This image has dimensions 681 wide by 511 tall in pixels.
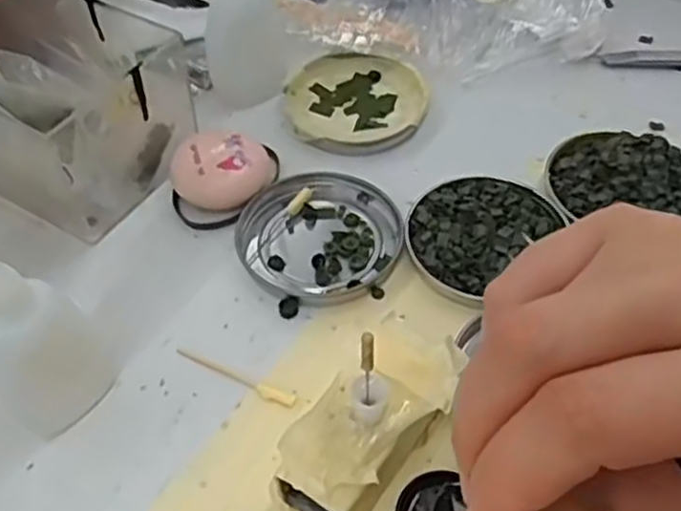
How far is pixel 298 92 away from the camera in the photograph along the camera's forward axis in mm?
450

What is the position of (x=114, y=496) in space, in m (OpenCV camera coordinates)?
(-0.088, 0.094, 0.294)

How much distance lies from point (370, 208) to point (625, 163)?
5.29 inches

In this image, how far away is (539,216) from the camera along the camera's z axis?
0.371 metres

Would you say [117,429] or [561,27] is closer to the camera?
[117,429]

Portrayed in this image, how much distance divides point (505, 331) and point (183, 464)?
0.626ft

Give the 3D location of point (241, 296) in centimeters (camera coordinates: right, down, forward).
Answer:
(-4.6, 1.9, 35.3)

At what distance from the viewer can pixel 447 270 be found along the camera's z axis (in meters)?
0.352

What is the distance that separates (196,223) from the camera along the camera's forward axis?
38.1cm

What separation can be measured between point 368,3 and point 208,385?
267 millimetres

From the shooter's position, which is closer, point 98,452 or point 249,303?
point 98,452

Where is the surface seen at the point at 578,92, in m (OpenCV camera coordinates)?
(0.143, -0.098, 0.455)

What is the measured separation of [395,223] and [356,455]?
14.5cm

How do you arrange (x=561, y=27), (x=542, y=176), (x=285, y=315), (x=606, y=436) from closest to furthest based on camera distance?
(x=606, y=436) < (x=285, y=315) < (x=542, y=176) < (x=561, y=27)

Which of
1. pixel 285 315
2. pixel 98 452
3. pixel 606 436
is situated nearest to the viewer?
pixel 606 436

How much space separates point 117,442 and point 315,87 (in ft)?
0.787

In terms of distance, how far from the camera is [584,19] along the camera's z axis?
448 millimetres

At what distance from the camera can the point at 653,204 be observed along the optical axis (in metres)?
0.381

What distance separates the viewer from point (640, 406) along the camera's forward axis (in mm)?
140

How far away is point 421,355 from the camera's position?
292 millimetres

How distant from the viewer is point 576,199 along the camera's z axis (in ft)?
1.252

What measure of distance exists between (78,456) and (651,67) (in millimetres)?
387

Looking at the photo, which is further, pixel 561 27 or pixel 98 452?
pixel 561 27
